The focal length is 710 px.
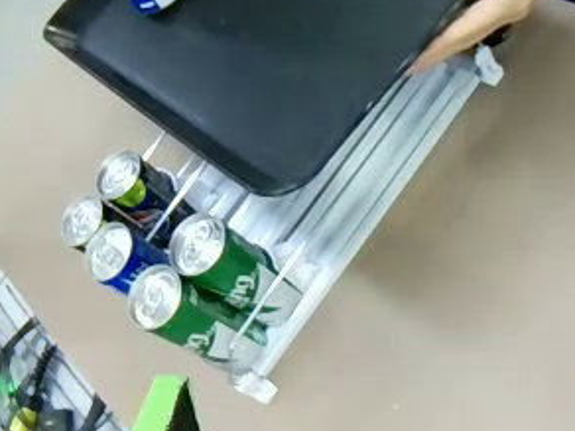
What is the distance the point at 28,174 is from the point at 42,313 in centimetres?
22.3

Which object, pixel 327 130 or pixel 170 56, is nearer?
pixel 327 130

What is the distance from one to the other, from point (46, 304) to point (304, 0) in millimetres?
485

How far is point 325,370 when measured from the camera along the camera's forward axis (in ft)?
1.989

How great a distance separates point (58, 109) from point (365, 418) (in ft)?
2.093

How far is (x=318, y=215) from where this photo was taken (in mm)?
669

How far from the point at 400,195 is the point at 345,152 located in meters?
0.077

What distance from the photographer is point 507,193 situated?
59.2 cm

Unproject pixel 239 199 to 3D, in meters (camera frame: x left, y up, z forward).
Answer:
(0.049, 0.015, 0.724)

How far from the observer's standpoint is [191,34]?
0.593 m

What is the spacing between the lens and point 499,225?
583mm

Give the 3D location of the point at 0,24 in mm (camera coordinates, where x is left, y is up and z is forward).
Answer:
(1395, 871, 3149)

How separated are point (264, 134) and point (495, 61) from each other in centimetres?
26.1

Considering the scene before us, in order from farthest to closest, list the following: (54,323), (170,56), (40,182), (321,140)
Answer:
1. (40,182)
2. (54,323)
3. (170,56)
4. (321,140)

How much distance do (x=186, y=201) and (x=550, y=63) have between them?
397 millimetres

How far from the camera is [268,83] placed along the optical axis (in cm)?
52.2

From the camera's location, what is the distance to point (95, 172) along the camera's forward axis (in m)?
0.868

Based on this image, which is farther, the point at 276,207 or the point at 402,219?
the point at 276,207

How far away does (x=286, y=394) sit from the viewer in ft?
2.018

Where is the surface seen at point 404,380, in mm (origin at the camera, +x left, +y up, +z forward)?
(-93, -136, 568)

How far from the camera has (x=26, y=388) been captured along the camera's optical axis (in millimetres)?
960

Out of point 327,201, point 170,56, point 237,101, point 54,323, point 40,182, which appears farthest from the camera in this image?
point 40,182

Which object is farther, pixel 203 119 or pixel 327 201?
pixel 327 201
